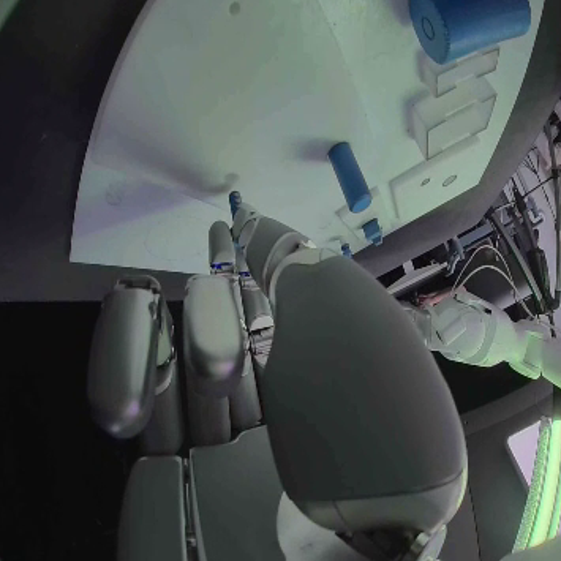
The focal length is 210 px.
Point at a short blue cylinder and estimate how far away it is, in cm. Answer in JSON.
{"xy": [357, 195], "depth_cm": 12.0}
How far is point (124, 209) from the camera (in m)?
0.119
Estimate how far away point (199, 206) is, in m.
0.150
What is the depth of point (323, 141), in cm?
12.8
